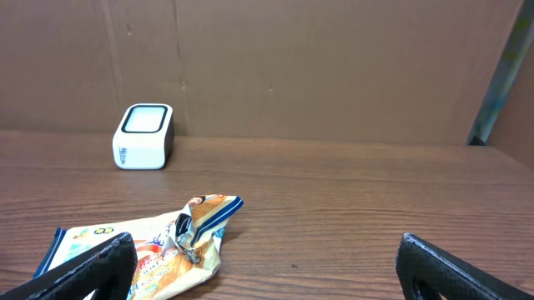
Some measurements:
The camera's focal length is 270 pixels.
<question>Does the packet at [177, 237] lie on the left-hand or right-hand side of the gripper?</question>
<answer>Left</answer>
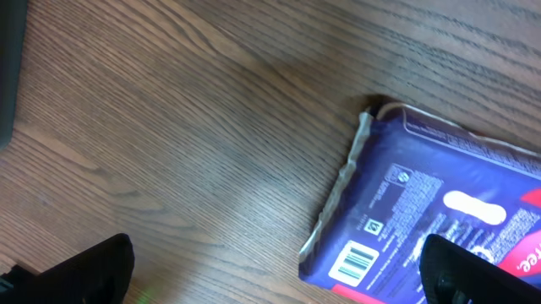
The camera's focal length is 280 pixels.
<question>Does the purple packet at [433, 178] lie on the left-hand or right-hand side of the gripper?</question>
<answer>Right</answer>
